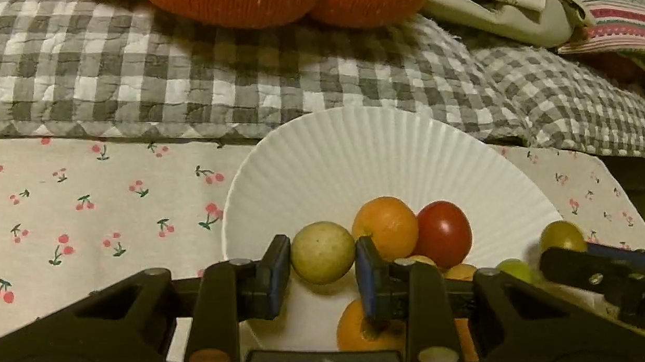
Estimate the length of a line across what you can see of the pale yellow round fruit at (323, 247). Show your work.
Physical size: about 2.4 cm
Opposite edges: (323, 221), (323, 284)
Size in the image = 284 - 221 = 63 px
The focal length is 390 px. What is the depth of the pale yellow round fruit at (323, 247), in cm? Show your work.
Distance = focal length * physical size / size in the image = 390 * 2.4 / 63 = 14.9 cm
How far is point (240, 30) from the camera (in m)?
0.271
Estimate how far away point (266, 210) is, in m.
0.184
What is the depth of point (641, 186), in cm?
56.6
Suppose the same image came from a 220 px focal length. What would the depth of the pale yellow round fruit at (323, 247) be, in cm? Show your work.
Distance = focal length * physical size / size in the image = 220 * 2.4 / 63 = 8.4 cm
